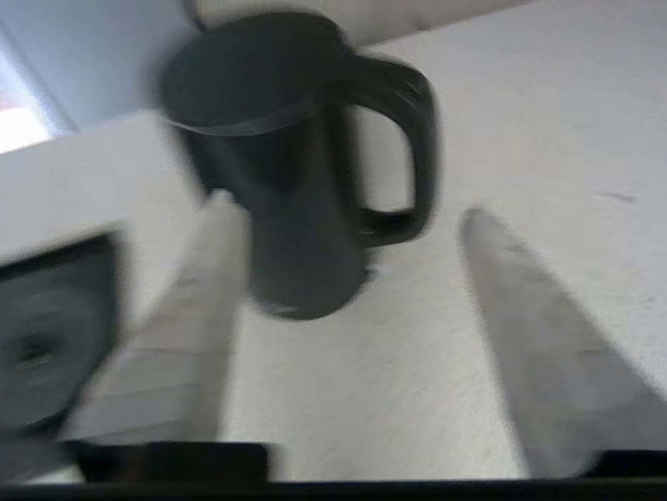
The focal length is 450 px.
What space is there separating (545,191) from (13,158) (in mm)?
671

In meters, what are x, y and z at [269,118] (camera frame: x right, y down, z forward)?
(-0.033, -0.067, 0.229)

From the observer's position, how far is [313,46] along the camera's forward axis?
24.8cm

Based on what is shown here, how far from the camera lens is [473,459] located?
0.327 meters

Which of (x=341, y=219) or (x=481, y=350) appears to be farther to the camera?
(x=481, y=350)

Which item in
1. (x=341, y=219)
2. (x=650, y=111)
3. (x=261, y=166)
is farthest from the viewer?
(x=650, y=111)

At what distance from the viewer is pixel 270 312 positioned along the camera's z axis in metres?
0.395

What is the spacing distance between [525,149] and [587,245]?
0.445 ft

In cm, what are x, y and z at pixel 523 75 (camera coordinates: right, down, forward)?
(24.2, -22.3, 57.7)

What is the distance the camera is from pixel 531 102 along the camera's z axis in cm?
54.8

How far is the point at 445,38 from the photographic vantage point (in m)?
0.643

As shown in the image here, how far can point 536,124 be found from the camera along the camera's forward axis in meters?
0.524

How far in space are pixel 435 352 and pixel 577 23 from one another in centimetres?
54.0

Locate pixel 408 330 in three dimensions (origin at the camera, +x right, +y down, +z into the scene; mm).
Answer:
(64, 69, 388)

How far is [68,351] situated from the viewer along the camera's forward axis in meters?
0.386

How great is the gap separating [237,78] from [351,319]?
0.751 feet

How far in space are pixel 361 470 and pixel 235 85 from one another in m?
0.273

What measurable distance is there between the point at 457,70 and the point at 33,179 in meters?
0.569

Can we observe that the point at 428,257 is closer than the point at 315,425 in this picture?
No

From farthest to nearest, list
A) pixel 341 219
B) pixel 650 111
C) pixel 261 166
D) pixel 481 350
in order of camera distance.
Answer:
pixel 650 111
pixel 481 350
pixel 341 219
pixel 261 166

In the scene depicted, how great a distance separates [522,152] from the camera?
50.1cm

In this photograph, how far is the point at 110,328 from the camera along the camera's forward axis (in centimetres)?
40.5
